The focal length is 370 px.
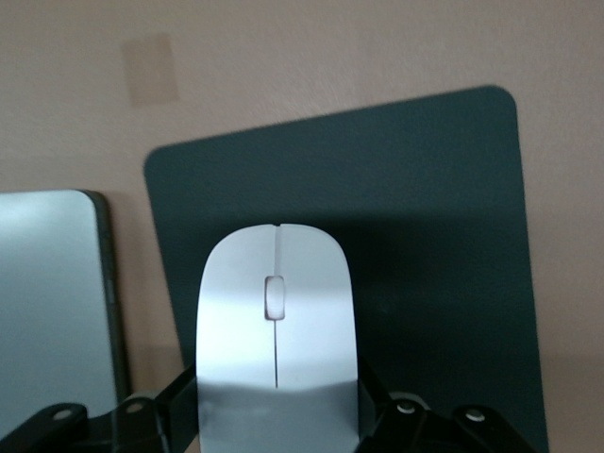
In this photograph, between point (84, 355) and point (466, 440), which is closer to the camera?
point (466, 440)

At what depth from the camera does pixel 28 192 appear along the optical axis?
0.533 feet

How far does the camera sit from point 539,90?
14.6 centimetres

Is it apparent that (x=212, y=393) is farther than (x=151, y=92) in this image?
No

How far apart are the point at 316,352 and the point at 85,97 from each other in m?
0.15

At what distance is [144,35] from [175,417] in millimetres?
154

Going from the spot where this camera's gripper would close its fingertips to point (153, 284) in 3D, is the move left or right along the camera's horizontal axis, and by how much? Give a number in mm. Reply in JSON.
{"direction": "left", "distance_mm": 62}

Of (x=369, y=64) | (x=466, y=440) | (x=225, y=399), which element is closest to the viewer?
(x=466, y=440)

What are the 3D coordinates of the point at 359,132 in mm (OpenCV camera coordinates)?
(23, -42, 155)

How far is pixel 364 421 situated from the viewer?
0.10m

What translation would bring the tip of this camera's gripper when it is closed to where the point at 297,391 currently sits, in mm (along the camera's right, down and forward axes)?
(8, -5, -34)

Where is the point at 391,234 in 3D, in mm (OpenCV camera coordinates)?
(37, 2, 159)

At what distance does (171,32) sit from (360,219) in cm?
11.6

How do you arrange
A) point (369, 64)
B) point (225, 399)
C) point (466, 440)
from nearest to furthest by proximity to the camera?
point (466, 440)
point (225, 399)
point (369, 64)

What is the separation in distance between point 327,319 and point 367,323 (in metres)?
0.04

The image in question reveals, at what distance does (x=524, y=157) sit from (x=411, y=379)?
0.11 metres

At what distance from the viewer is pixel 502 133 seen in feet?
0.49

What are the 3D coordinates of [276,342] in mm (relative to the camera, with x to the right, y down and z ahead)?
(-10, 40, 132)

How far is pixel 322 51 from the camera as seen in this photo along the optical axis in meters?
0.15

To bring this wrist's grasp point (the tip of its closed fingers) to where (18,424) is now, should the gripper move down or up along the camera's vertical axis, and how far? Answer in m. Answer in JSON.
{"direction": "down", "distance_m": 0.032}

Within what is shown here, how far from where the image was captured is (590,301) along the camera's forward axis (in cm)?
15.4

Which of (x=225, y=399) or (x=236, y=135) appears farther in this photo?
(x=236, y=135)

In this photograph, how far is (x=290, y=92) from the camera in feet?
0.51

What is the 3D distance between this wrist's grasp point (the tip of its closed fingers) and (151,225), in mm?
89

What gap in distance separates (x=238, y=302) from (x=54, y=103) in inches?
5.09

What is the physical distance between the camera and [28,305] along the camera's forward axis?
169mm

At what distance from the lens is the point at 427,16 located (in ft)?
0.48
